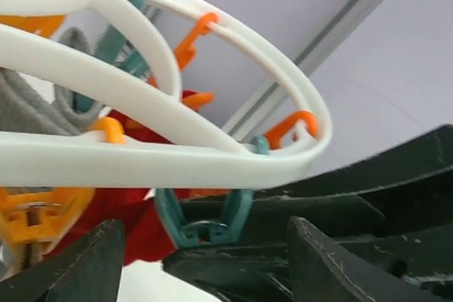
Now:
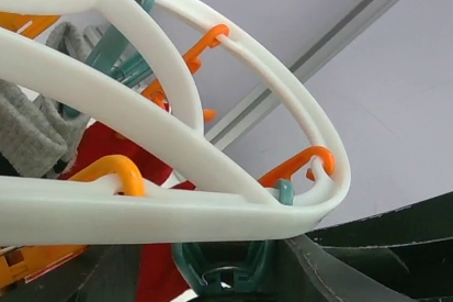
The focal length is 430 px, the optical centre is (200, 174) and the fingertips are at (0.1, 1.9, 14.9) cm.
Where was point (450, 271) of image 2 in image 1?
[424, 213]
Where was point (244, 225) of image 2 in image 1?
[213, 171]
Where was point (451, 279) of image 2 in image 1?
[425, 220]
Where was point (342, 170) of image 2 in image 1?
[324, 129]
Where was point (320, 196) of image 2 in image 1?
[298, 149]
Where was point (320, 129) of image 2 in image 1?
[307, 97]
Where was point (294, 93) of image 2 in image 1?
[282, 68]
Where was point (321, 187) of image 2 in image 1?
[301, 143]
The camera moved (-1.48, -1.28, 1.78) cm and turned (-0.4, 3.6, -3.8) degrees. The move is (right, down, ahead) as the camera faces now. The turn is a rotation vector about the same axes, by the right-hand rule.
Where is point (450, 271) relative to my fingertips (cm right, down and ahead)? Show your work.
Match in image 1: (424, 213)
Lens distortion: small
Corrected for the turn = (424, 213) rotated by (0.4, -3.6, 3.8) degrees = (388, 222)
Parallax in x = 388 - 450 = -62 px
Pixels from centre = 388 - 200 = 188 px
Depth = (focal length · move right - pixels from centre · move ahead) / parallax = (430 · (-1.48) - 188 · 1.78) / (-62) = (-636.4 - 334.64) / (-62) = -971.04 / (-62) = 15.7 cm
Right of the camera = (x - centre x) · depth / focal length = (450 - 200) · 15.7 / 430 = 9.1 cm
Down from the camera = (y - centre y) · depth / focal length = (271 - 174) · 15.7 / 430 = 3.5 cm
Offset = (right, down, depth) - fingertips = (9.1, 3.5, 15.7) - (0.1, 1.9, 14.9) = (9.0, 1.6, 0.8) cm
Would the fingertips close on that exact spot? no
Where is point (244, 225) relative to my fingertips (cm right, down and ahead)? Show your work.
Match in image 1: (213, 171)
Lens distortion: small
Corrected for the turn = (213, 171) rotated by (0.4, -3.6, 3.8) degrees = (186, 168)
Parallax in x = 186 - 244 = -58 px
Pixels from centre = 186 - 200 = -14 px
Depth = (focal length · move right - pixels from centre · move ahead) / parallax = (430 · (-1.48) - (-14) · 1.78) / (-58) = (-636.4 - (-24.92)) / (-58) = -611.48 / (-58) = 10.5 cm
Right of the camera = (x - centre x) · depth / focal length = (244 - 200) · 10.5 / 430 = 1.1 cm
Down from the camera = (y - centre y) · depth / focal length = (225 - 174) · 10.5 / 430 = 1.2 cm
Offset = (right, down, depth) - fingertips = (1.1, 1.2, 10.5) - (0.1, 1.9, 14.9) = (1.0, -0.7, -4.4) cm
Would the fingertips close on that exact spot? no
